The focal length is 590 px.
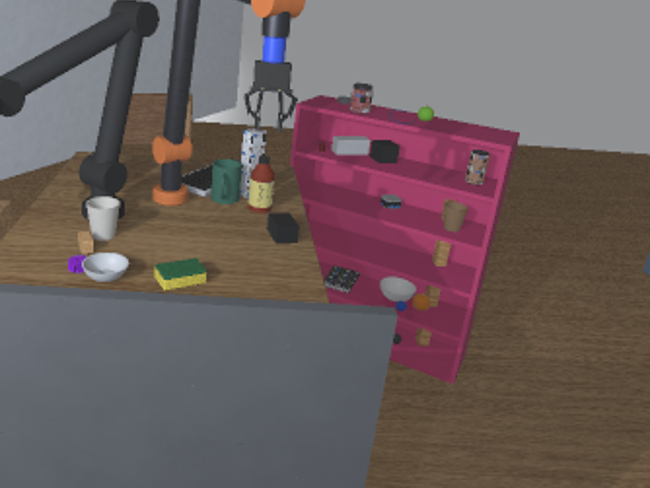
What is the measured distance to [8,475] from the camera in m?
0.834

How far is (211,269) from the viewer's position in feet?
4.089

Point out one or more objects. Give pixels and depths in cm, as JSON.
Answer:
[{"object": "bottle", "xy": [261, 187], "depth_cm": 151.7}, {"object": "cup", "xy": [104, 216], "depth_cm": 125.9}, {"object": "sponge", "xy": [180, 273], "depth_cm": 115.5}]

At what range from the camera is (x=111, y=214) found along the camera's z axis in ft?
4.160

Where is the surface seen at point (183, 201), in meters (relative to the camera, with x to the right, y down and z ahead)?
(-0.377, -0.114, 1.528)

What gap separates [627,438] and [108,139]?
2134 millimetres

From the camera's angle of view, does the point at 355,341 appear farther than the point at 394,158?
No

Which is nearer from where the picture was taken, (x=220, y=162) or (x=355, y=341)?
(x=355, y=341)

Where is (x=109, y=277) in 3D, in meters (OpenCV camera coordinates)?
(-0.418, 0.063, 1.114)

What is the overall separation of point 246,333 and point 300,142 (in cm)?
175.3

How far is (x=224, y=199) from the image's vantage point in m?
1.563

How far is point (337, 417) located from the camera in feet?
2.817

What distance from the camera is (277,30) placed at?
3.567 ft

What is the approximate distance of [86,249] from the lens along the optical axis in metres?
1.224

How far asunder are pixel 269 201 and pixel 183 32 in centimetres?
48.3

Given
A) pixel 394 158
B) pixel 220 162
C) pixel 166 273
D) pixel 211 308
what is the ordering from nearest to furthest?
pixel 211 308 → pixel 166 273 → pixel 220 162 → pixel 394 158

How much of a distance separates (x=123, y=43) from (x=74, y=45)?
0.114m

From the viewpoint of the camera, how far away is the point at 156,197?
4.938ft
